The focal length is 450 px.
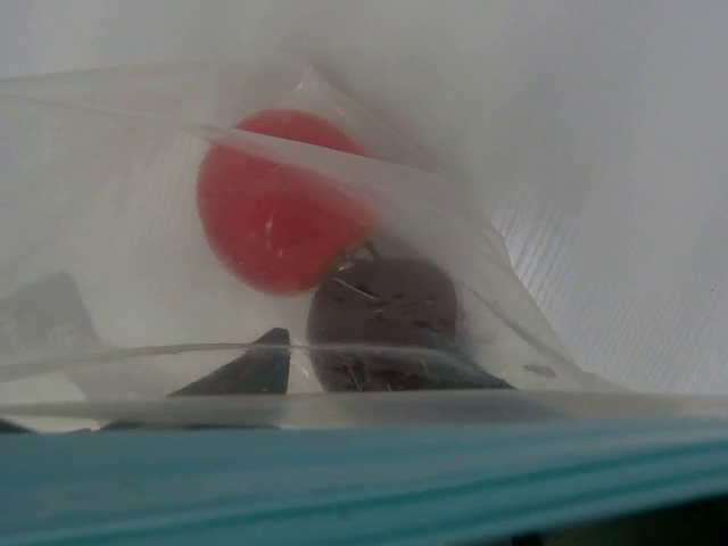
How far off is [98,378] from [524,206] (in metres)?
0.264

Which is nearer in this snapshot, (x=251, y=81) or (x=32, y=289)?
(x=251, y=81)

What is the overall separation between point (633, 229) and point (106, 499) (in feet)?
0.829

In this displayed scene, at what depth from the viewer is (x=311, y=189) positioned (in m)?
0.240

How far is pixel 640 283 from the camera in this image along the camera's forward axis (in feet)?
0.769

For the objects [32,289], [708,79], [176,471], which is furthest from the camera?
[32,289]

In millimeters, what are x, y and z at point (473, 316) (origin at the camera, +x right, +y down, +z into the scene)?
(60, 22, 243)

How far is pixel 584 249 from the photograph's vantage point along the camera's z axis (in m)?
0.234

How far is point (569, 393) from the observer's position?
24.4 centimetres

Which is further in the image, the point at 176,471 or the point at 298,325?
the point at 298,325

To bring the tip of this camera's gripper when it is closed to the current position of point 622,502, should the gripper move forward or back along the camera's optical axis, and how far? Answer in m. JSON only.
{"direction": "back", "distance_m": 0.108}

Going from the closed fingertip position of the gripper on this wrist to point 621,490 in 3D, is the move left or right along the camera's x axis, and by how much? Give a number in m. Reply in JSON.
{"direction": "right", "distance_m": 0.028}

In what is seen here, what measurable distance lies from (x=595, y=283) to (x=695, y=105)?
99 mm

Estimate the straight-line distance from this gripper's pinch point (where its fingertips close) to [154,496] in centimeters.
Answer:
9.8

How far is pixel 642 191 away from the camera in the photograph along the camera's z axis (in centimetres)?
22.6

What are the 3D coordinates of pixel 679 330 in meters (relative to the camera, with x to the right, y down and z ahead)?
(0.170, 0.029, 0.237)

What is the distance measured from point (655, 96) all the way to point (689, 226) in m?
0.068

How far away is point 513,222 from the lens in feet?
0.771

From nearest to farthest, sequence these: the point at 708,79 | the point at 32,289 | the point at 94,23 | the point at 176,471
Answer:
1. the point at 176,471
2. the point at 708,79
3. the point at 94,23
4. the point at 32,289

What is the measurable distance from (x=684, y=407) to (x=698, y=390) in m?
0.014

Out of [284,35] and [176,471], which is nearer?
[176,471]

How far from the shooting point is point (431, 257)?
239 millimetres

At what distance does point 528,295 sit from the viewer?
240 millimetres

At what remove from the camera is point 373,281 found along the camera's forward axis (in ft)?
0.803

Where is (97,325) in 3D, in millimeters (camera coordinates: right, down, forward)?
(-158, 29, 262)

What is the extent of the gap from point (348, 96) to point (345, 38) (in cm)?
2.9

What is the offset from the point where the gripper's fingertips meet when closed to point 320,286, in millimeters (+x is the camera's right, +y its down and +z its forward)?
(-21, -15, 99)
